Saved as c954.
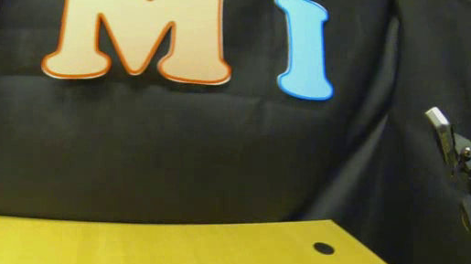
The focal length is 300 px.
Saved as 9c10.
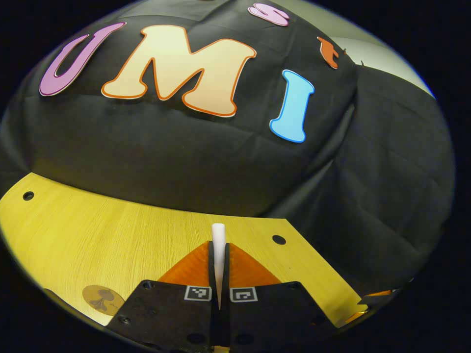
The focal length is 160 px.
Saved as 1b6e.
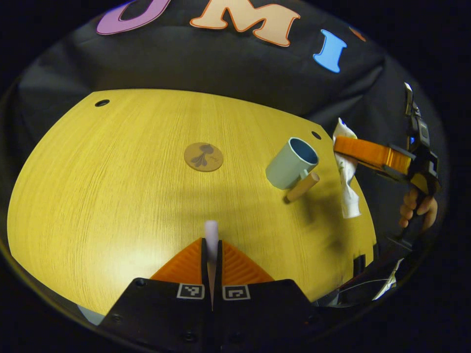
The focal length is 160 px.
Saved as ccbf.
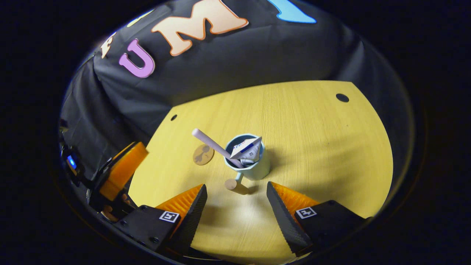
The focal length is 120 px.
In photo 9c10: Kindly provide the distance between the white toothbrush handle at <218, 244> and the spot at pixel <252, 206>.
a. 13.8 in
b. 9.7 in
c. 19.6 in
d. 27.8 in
c. 19.6 in

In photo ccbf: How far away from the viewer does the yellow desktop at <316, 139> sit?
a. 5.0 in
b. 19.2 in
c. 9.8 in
c. 9.8 in

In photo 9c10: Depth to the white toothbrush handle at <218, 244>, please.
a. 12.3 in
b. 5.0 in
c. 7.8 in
b. 5.0 in

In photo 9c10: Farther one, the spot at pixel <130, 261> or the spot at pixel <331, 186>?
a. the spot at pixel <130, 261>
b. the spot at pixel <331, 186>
b. the spot at pixel <331, 186>

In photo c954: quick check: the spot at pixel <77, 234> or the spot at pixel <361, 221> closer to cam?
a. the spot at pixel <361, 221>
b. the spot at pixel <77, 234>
b. the spot at pixel <77, 234>

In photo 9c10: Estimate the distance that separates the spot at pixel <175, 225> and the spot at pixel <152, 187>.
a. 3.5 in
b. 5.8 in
b. 5.8 in

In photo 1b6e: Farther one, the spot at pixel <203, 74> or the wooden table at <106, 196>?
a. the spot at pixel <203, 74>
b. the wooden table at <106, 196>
a. the spot at pixel <203, 74>

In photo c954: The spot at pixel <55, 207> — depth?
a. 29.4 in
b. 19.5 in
b. 19.5 in

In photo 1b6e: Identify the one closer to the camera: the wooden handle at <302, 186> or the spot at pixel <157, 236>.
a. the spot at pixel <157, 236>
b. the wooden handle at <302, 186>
a. the spot at pixel <157, 236>

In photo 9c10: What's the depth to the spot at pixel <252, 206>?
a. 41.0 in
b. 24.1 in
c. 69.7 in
b. 24.1 in

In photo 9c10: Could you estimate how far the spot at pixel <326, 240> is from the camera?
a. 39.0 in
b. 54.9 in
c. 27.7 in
c. 27.7 in

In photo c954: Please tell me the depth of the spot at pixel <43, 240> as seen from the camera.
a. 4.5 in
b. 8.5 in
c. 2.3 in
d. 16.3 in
d. 16.3 in

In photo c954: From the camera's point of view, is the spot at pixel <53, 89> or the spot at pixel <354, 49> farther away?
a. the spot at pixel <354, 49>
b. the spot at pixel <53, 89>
a. the spot at pixel <354, 49>

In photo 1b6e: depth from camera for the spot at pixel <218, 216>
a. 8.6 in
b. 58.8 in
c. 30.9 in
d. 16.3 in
a. 8.6 in

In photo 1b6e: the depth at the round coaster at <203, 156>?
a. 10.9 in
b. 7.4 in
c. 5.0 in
a. 10.9 in

